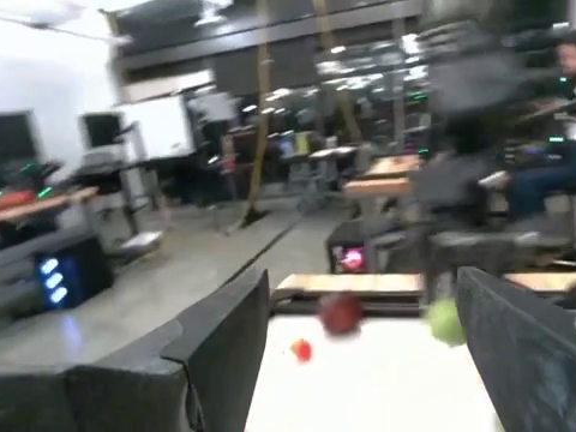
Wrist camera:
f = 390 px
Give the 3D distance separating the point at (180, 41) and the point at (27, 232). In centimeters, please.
Just about 303.4 cm.
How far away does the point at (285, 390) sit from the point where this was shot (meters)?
Estimated at 0.546 m.
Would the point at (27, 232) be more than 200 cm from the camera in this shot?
yep
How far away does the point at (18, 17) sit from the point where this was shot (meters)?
4.603 m or so.
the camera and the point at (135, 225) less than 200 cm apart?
nope
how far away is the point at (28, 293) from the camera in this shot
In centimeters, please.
Maybe 337.3 cm.
